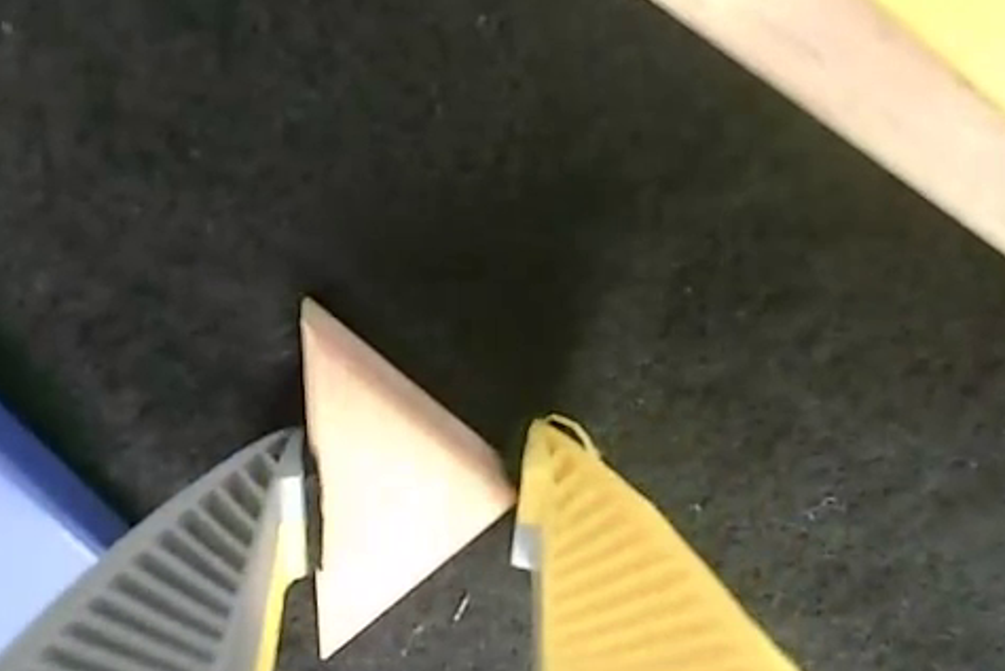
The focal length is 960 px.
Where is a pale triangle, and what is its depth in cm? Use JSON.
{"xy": [388, 483], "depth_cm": 11.1}
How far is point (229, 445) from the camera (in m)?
0.111
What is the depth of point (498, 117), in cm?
9.6
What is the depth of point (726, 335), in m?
0.112
